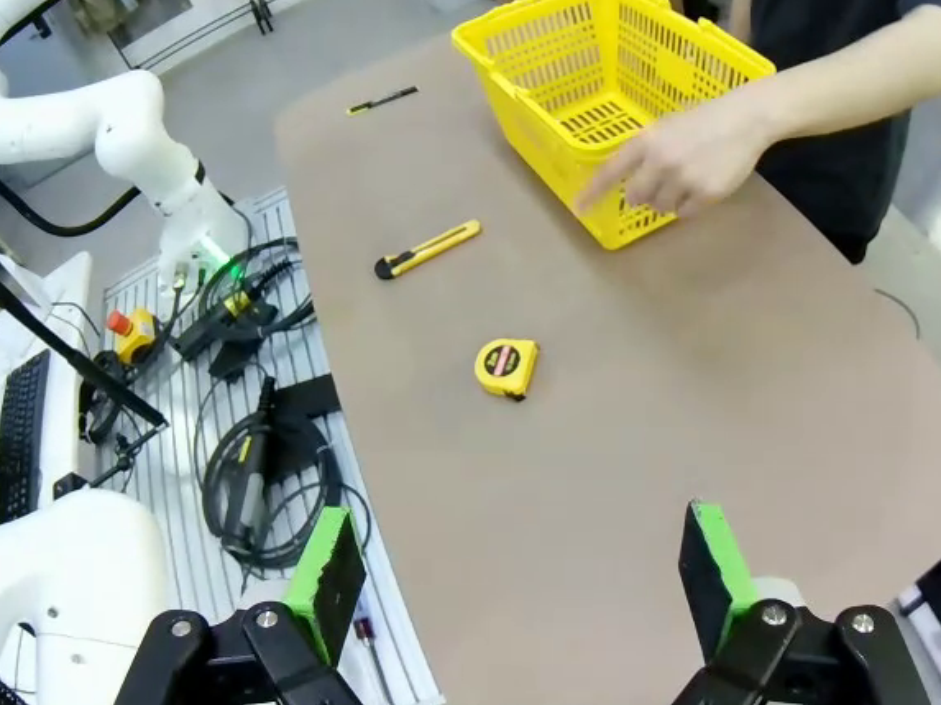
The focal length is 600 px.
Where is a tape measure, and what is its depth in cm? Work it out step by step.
Position in the image: (504, 364)
Edge pixels: (479, 357), (531, 373)
Span in the image = sqrt((531 - 479)^2 + (373 - 357)^2) = 54 px
Actual span ≈ 5.8 cm
Depth = focal length * actual span / span in the image = 600 * 5.8 / 54 = 64.4 cm
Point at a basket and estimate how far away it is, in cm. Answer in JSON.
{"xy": [588, 59], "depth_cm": 80.7}
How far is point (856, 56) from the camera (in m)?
0.422
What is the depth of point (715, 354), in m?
0.594
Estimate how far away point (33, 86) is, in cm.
272.1
